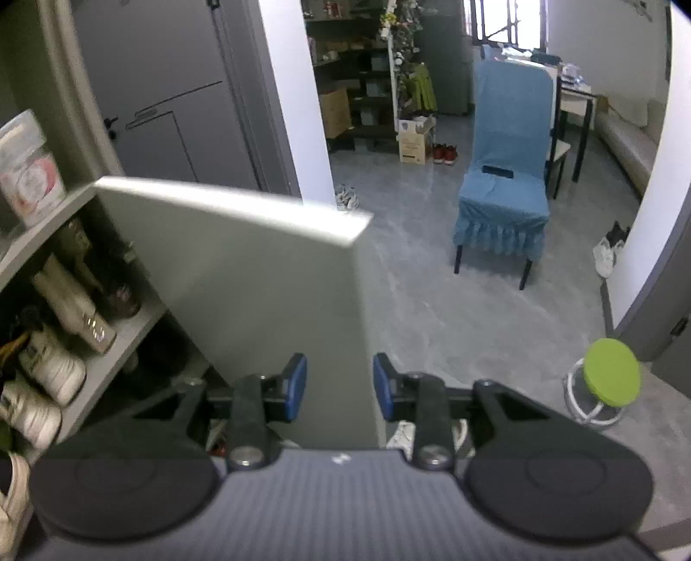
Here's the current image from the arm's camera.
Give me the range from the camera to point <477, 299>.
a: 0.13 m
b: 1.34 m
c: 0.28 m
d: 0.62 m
b: 1.34 m
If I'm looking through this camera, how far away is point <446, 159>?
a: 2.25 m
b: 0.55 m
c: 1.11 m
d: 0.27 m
a: 2.25 m
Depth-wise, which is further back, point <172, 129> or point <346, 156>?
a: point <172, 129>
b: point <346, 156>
b: point <346, 156>
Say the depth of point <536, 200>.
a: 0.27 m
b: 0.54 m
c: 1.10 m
c: 1.10 m
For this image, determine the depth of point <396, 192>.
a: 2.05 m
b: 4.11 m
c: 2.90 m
a: 2.05 m
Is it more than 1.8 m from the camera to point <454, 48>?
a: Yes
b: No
a: Yes
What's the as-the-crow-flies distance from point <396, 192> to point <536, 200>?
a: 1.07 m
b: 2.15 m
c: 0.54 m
a: 1.07 m
